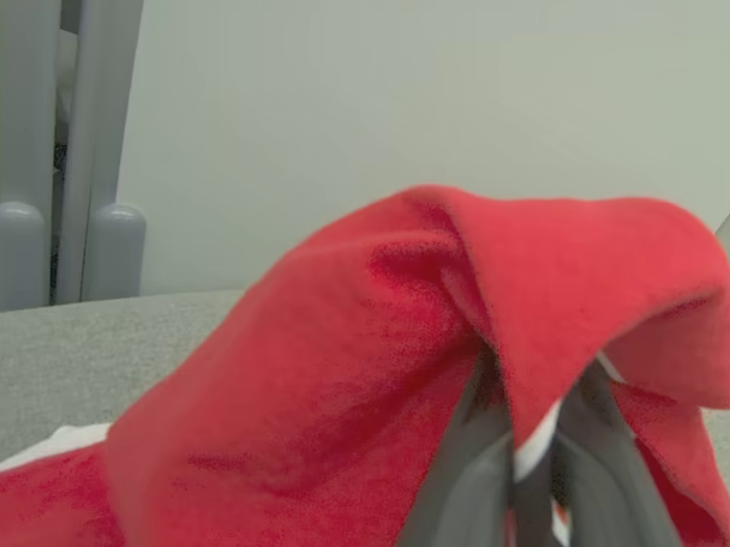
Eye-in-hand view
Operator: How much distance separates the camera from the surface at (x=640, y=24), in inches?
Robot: 24.8 inches
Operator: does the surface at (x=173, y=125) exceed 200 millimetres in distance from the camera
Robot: yes
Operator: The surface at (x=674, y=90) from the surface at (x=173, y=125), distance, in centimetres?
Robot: 60.0 centimetres
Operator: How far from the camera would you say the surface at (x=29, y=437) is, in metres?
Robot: 0.246 metres
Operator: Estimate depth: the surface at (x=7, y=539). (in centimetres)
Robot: 20.3 centimetres
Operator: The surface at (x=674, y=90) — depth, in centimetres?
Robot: 72.2 centimetres
